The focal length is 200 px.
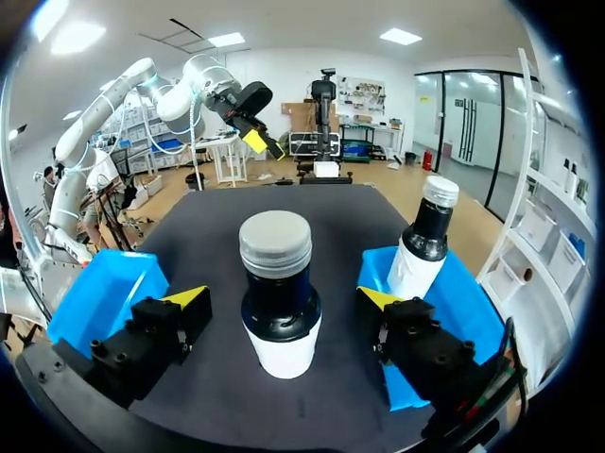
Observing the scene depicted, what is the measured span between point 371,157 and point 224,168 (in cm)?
287.9

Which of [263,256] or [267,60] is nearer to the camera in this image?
[263,256]

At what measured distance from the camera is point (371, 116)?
3700 mm

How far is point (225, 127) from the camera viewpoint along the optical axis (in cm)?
376.4

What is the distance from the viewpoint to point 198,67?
347 millimetres

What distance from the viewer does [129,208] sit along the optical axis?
2.164 metres

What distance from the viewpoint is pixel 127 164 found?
5.106 ft

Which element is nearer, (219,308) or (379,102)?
(219,308)

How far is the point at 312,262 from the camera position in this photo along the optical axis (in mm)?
363

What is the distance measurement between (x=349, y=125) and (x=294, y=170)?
1573mm

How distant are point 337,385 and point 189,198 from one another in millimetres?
653

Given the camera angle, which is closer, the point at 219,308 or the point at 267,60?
the point at 219,308

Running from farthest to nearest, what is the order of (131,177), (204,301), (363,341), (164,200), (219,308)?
1. (164,200)
2. (131,177)
3. (219,308)
4. (363,341)
5. (204,301)

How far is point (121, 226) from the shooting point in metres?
1.053

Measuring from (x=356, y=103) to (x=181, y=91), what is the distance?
4.227m

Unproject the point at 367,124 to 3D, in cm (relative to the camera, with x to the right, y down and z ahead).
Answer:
(161.2, -206.2, 368.0)

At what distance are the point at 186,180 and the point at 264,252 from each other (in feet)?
8.768

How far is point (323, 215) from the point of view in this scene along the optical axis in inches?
20.00

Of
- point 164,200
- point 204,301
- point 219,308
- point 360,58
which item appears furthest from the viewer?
point 360,58

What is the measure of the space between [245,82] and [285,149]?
5.578ft

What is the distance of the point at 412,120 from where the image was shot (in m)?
3.637

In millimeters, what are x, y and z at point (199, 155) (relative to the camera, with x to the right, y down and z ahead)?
(-1798, -1296, 3502)

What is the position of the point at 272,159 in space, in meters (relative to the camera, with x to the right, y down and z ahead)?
(-0.370, -1.232, 3.840)
